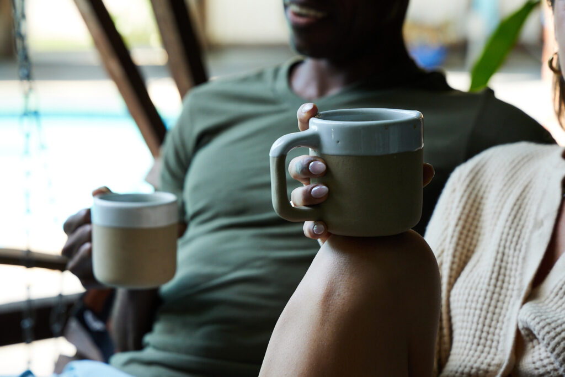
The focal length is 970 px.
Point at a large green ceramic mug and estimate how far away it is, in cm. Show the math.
Position in the image: (358, 170)
Edges: (271, 180), (422, 164)
Size in the image = √((422 − 271)² + (180 − 164)²) = 152 px
Real size ≈ 12.3 cm
Depth = focal length × real size / size in the image = 970 × 12.3 / 152 = 78.5 cm
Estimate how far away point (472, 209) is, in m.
1.055
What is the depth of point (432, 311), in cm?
84.3
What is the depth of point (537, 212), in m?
1.005
